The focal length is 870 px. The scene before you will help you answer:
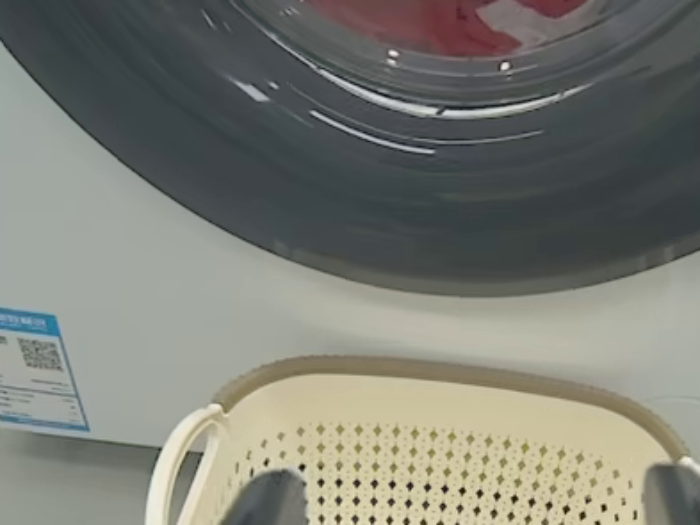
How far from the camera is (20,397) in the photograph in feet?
1.987

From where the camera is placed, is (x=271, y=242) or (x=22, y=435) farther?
(x=22, y=435)

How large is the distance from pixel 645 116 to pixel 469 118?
84mm

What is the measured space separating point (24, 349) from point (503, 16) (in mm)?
357

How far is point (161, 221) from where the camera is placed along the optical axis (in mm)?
507

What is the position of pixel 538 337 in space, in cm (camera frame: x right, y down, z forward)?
(11.2, 4.4, 50.7)

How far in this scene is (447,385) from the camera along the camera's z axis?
524 millimetres

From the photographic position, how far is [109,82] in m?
0.438

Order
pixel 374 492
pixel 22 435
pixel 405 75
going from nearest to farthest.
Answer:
pixel 405 75, pixel 374 492, pixel 22 435

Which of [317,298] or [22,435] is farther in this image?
[22,435]

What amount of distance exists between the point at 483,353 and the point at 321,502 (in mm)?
154

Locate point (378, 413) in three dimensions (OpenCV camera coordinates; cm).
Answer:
(1.8, 9.4, 53.8)

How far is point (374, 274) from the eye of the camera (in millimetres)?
456

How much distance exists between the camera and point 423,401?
531mm

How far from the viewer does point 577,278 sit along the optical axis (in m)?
0.432

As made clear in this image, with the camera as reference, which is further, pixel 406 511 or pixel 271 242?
pixel 406 511

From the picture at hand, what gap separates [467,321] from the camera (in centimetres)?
50.9

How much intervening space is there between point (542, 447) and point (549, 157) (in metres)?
0.205

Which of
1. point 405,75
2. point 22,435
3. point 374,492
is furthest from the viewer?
point 22,435

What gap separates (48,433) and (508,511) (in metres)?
0.323

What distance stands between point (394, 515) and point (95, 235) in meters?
0.255

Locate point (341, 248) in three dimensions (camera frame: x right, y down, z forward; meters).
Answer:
(-0.003, -0.006, 0.451)

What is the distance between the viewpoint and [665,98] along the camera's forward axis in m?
0.400
